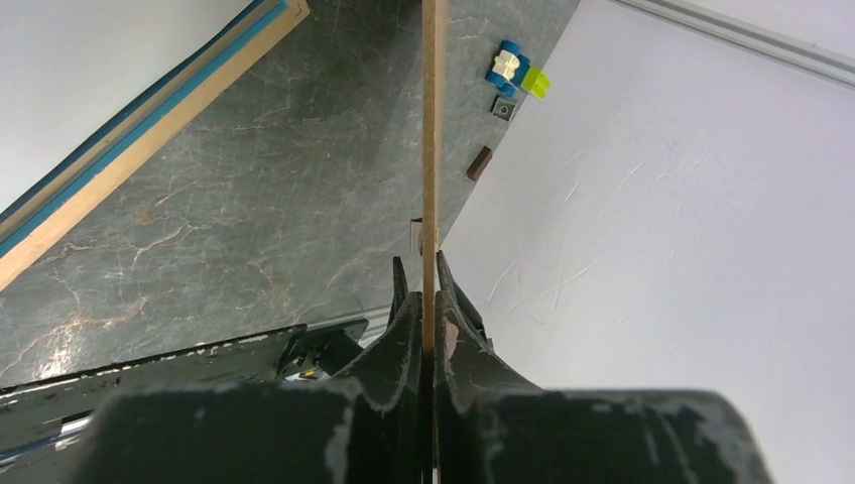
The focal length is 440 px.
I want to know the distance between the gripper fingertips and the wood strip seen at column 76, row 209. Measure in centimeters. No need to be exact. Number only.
23
